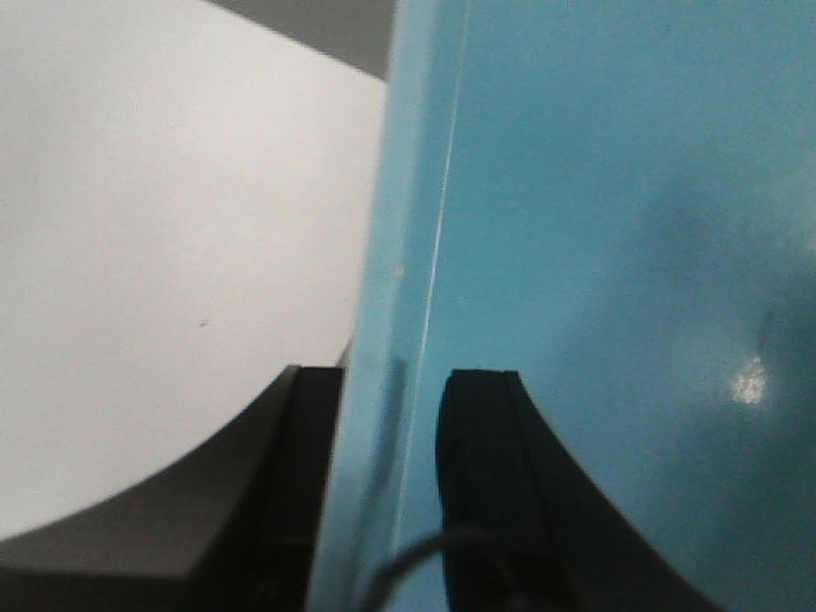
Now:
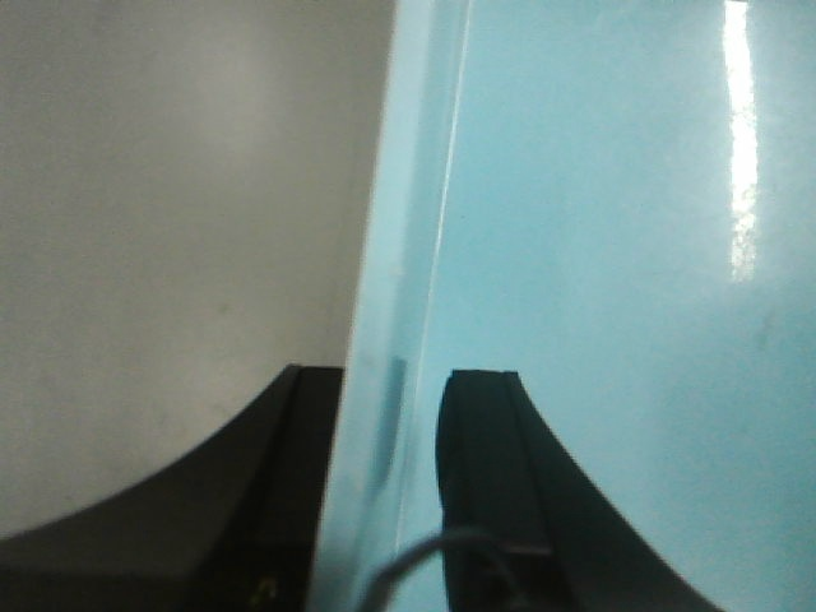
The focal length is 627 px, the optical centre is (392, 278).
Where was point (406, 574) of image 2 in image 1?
[405, 574]
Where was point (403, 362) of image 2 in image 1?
[403, 363]
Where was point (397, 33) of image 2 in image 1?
[395, 32]
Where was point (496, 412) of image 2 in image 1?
on the gripper
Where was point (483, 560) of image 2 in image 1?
on the gripper
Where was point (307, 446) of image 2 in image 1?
on the gripper
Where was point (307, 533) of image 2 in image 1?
on the gripper
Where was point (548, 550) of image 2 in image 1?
on the gripper
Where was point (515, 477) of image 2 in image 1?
on the gripper
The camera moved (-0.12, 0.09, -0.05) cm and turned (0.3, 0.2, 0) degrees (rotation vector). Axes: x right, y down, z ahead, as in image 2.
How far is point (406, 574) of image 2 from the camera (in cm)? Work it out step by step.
In image 1: (405, 574)
Lens distortion: small
With the camera's turn undone = (405, 574) rotated by (-0.3, -0.2, 0) degrees = (403, 578)
Disparity in y = 578 - 574 = 4 px, too small to triangulate
Depth ≈ 21.4 cm
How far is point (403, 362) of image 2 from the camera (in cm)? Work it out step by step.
In image 1: (403, 363)
Lens distortion: small
With the camera's turn undone = (403, 363) rotated by (-0.3, -0.2, 0) degrees = (401, 366)
Disparity in y = 366 - 362 = 4 px, too small to triangulate
Depth ≈ 20.7 cm
